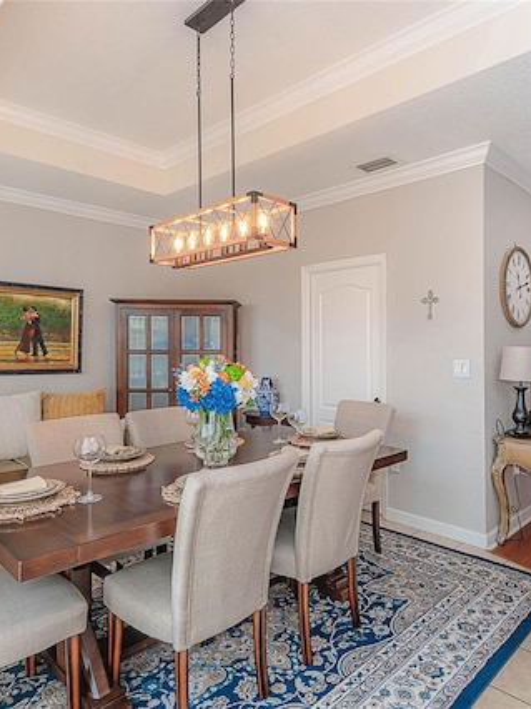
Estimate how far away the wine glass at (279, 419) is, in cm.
291.4
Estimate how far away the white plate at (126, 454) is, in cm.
258.6
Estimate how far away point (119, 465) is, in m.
2.40
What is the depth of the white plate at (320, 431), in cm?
298.2
